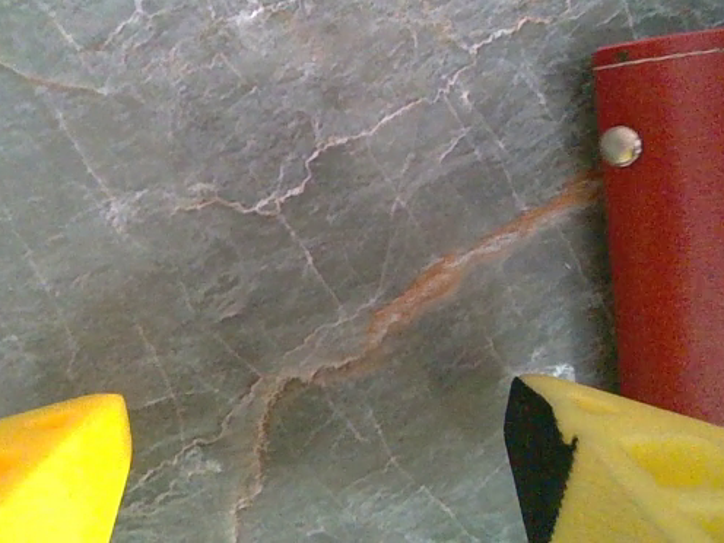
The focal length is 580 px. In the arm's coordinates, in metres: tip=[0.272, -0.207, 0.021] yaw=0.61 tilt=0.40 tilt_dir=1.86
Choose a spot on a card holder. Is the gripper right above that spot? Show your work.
Card holder: pixel (696, 238)
Going straight down, the gripper lands at: (309, 380)
Offset right in the picture ≈ 0.060 m
Offset up in the picture ≈ 0.026 m
Picture right, in the arm's axes = (cos(yaw), sin(yaw)) = (cos(0.61), sin(0.61)) = (0.820, 0.573)
Picture up, in the arm's axes = (-sin(yaw), cos(yaw)) = (-0.573, 0.820)
Move = offset right · picture right + offset up · picture up = 0.060 · (0.820, 0.573) + 0.026 · (-0.573, 0.820) = (0.034, 0.056) m
New position = tip + move = (0.272, -0.207) + (0.034, 0.056) = (0.306, -0.151) m
Distance to move = √(0.034² + 0.056²) = 0.066 m
Lined up (within 0.02 m)? 0.066 ≥ 0.02, so no
